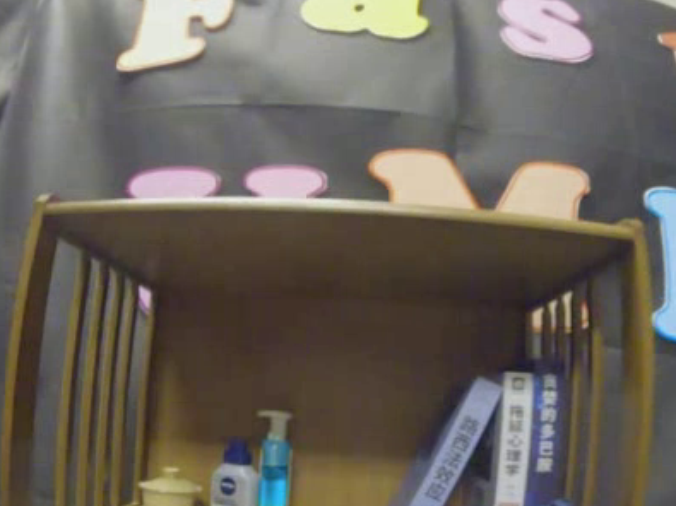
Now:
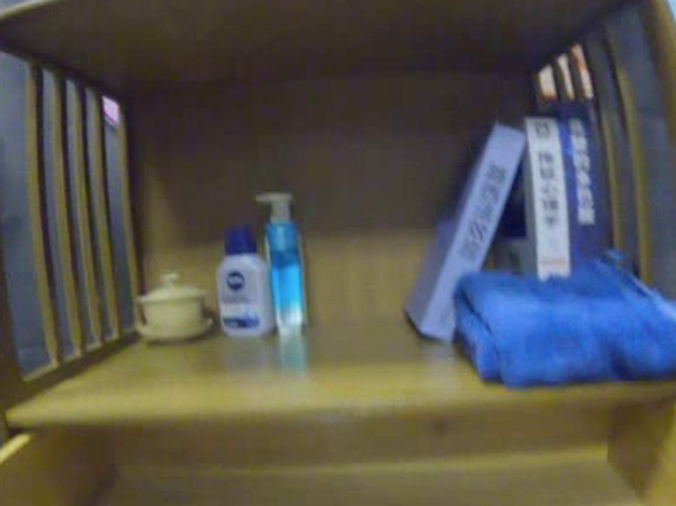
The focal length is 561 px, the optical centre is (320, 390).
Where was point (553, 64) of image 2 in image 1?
[545, 306]
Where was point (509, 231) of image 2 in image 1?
[475, 473]
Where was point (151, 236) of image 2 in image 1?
[160, 422]
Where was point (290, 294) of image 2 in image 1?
[274, 504]
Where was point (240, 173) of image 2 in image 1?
[249, 377]
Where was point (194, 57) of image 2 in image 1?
[227, 270]
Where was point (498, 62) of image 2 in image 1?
[498, 298]
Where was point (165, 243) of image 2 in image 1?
[171, 432]
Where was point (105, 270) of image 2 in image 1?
[115, 449]
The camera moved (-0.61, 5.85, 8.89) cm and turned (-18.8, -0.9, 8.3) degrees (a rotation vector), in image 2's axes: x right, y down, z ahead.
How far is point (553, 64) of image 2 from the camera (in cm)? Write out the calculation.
Same point in image 1: (545, 306)
Lens distortion: too large to triangulate
Depth ≈ 51.6 cm
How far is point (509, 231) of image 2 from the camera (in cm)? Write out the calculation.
Same point in image 1: (475, 473)
Lens distortion: too large to triangulate
Depth ≈ 56.5 cm
